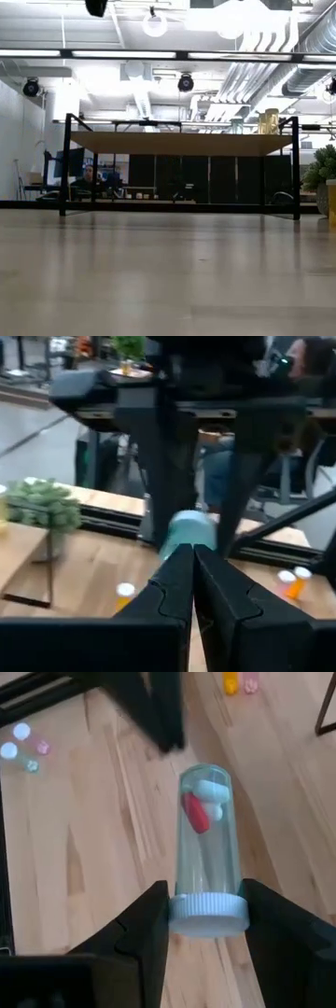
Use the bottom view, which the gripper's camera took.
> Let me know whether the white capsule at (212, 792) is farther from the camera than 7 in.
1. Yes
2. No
2.
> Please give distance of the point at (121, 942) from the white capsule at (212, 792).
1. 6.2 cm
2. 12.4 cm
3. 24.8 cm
1.
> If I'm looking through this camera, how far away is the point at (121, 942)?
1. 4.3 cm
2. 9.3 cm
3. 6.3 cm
3.
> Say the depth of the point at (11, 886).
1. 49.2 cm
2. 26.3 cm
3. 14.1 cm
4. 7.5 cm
1.
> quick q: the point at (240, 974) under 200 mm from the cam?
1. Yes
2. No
2.
